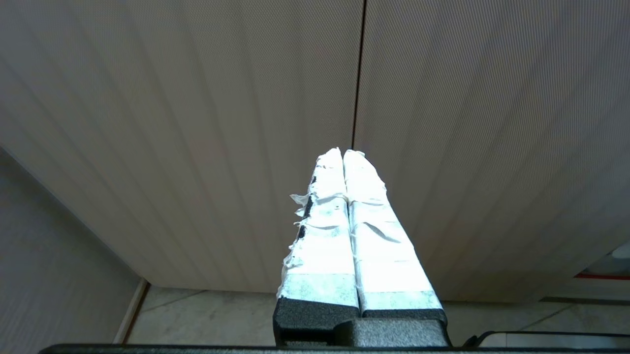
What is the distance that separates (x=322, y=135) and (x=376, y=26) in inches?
4.82

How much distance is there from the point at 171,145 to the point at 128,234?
26.6cm

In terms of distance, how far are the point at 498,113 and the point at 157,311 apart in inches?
31.05

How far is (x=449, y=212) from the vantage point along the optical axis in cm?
43.5

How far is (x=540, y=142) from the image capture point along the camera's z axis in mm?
333

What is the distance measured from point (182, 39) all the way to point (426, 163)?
275mm

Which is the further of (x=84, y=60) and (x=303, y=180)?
(x=303, y=180)

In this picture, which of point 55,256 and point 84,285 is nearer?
point 55,256

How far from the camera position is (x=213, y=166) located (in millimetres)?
390

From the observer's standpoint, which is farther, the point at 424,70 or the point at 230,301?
the point at 230,301

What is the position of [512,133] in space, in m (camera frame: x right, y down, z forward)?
(0.200, -0.049, 0.326)

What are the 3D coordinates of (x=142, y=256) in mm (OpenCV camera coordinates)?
(-332, 143, 608)

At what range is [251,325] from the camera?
71.5cm

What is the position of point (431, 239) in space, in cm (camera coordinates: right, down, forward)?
(17.7, 9.0, 49.6)

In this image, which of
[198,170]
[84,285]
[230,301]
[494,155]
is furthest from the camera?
[230,301]

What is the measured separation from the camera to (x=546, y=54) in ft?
0.86

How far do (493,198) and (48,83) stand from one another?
513 mm

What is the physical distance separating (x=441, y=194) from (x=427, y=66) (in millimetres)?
188

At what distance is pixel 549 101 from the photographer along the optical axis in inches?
11.56

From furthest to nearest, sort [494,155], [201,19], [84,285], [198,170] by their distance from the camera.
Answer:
1. [84,285]
2. [198,170]
3. [494,155]
4. [201,19]

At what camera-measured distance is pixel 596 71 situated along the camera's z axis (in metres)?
0.27

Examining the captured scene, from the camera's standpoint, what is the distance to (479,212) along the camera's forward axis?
0.43 meters

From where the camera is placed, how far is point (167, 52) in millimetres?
278
